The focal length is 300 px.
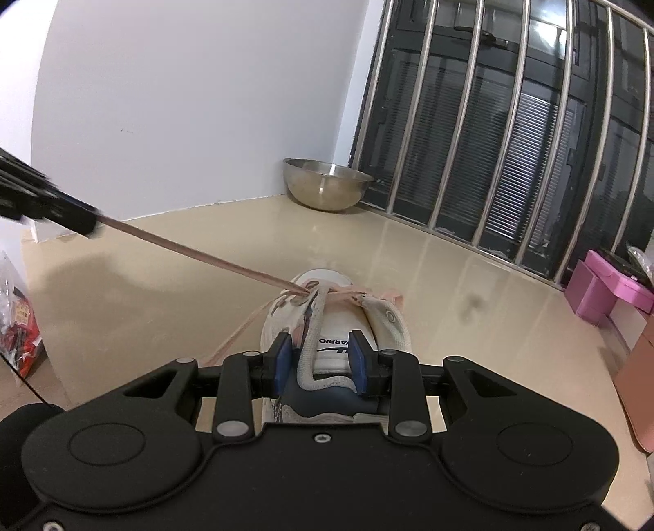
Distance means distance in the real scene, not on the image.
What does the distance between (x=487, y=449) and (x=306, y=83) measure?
0.840 meters

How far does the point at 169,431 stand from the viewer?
5.0cm

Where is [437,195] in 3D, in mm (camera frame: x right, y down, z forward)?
(309, -193, 755)

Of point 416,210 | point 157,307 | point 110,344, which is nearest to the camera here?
point 110,344

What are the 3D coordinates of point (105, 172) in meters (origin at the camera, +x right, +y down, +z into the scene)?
(-0.357, -0.157, 0.392)

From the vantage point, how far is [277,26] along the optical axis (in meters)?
0.528

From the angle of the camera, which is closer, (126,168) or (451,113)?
(126,168)

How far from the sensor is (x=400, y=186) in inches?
32.10

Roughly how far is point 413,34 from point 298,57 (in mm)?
376

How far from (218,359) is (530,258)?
2.579 ft

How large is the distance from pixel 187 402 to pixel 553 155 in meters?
0.836

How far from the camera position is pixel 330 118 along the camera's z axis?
0.853m

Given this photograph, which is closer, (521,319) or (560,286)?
(521,319)

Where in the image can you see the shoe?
(327, 311)

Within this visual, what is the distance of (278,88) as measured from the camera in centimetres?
63.4

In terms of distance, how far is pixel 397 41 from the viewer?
71.4cm

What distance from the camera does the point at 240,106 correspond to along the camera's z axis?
573 mm

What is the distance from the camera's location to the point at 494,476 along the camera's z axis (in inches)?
1.49
